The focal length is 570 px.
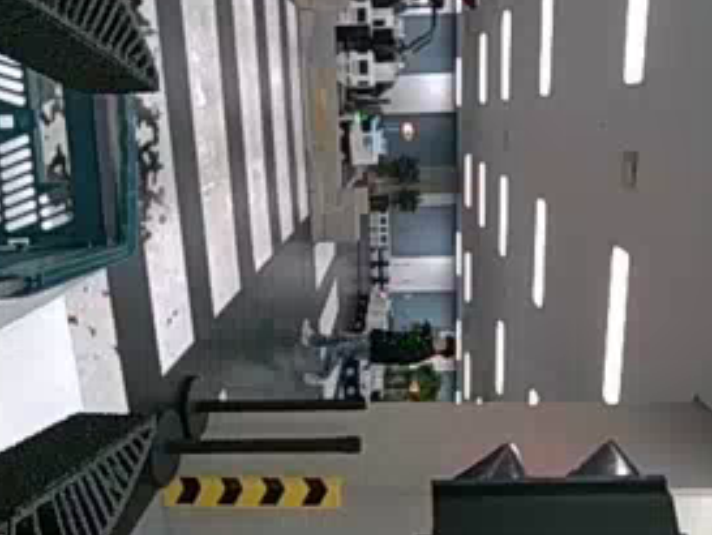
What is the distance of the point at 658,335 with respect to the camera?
3.50 m

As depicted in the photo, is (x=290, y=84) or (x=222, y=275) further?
(x=290, y=84)

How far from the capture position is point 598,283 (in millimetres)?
4513

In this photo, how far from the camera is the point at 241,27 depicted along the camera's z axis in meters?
3.83

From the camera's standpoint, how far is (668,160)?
327.8 cm

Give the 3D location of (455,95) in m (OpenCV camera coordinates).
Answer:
(1.950, -3.394, 10.998)

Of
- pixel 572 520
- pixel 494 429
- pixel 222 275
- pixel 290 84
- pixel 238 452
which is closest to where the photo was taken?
pixel 572 520

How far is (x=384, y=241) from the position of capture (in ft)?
38.67

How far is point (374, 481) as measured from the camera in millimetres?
2513

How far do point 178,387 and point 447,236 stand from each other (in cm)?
937.0

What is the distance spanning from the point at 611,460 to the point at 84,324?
1812mm

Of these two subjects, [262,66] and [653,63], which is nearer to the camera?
[653,63]

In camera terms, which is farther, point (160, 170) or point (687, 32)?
point (687, 32)

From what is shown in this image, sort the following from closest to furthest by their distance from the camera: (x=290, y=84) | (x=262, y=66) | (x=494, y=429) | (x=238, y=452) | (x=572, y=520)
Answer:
1. (x=572, y=520)
2. (x=238, y=452)
3. (x=494, y=429)
4. (x=262, y=66)
5. (x=290, y=84)

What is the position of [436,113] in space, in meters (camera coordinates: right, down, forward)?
(1.611, -3.072, 11.157)

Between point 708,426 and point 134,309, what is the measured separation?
2.75 m

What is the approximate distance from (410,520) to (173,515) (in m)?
1.06

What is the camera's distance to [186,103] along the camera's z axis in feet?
9.35

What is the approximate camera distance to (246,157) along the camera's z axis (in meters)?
3.89

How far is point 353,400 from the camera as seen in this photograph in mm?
2852

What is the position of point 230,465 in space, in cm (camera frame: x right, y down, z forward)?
(-57.7, 91.5, 264.3)

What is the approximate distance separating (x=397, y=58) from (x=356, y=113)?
3.972 ft

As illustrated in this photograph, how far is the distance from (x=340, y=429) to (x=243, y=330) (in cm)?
114.3
